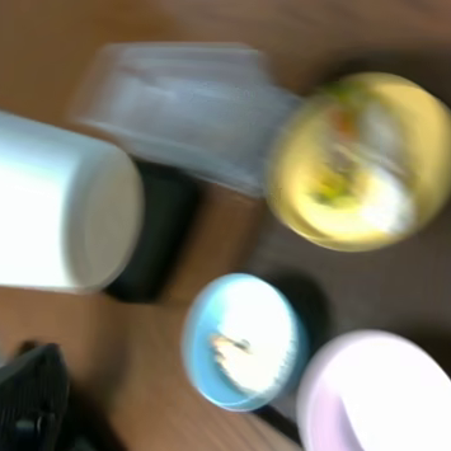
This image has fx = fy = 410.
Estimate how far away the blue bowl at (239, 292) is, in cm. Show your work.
Physical span ~ 12.6 cm
Edge pixels: (205, 289), (276, 396)
Span in the image = sqrt((276 - 205)**2 + (396 - 289)**2) = 128 px
Distance from the camera = focal length * physical span / span in the image = 410 * 12.6 / 128 = 40.4 cm
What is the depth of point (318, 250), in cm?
41.9
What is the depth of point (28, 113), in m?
0.895
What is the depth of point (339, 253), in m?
0.404
